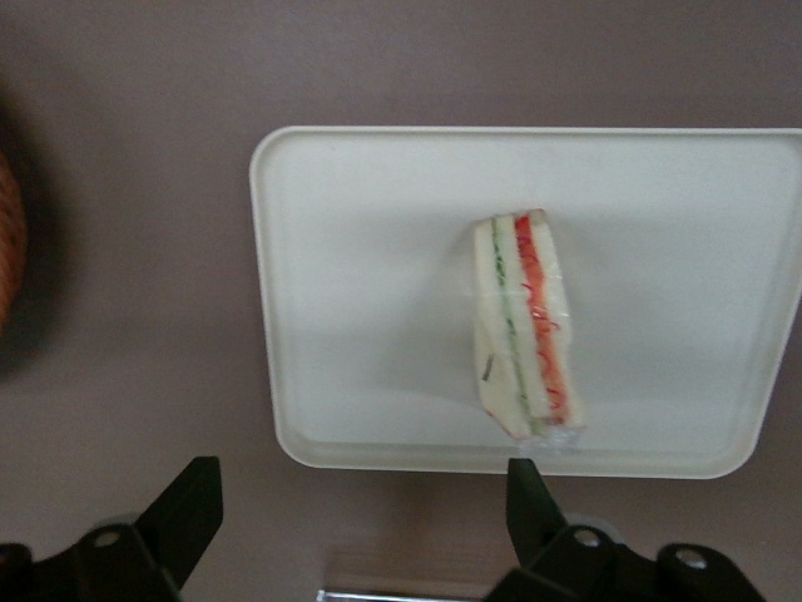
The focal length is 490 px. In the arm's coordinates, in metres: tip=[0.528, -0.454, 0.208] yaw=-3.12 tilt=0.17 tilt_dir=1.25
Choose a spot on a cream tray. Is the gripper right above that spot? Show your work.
Cream tray: pixel (365, 277)
Spot straight below the gripper: (401, 289)
Gap right in the picture ≈ -0.027 m
Gap up in the picture ≈ 0.010 m
Picture right, in the arm's axes = (cos(yaw), sin(yaw)) = (cos(-3.12), sin(-3.12)) = (-1.000, -0.022)
Picture up, in the arm's axes = (-sin(yaw), cos(yaw)) = (0.022, -1.000)
Move = gap right × picture right + gap up × picture up = -0.027 × (-1.000, -0.022) + 0.010 × (0.022, -1.000) = (0.027, -0.009) m
Goal = tip + move = (0.528, -0.454) + (0.027, -0.009) = (0.555, -0.463) m
Length of the move = √(0.027² + (-0.009)²) = 0.028 m
Lined up (within 0.02 m)? 0.028 ≥ 0.02, so no
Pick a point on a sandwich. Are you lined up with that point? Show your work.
Sandwich: pixel (526, 326)
Spot straight below the gripper: (401, 289)
Gap right in the picture ≈ 0.078 m
Gap up in the picture ≈ -0.002 m
Picture right, in the arm's axes = (cos(yaw), sin(yaw)) = (cos(-3.12), sin(-3.12)) = (-1.000, -0.022)
Picture up, in the arm's axes = (-sin(yaw), cos(yaw)) = (0.022, -1.000)
Move = gap right × picture right + gap up × picture up = 0.078 × (-1.000, -0.022) + (-0.002) × (0.022, -1.000) = (-0.078, 0.000) m
Goal = tip + move = (0.528, -0.454) + (-0.078, 0.000) = (0.450, -0.454) m
Length of the move = √((-0.078)² + 0.000²) = 0.078 m
Lined up (within 0.02 m)? 0.078 ≥ 0.02, so no
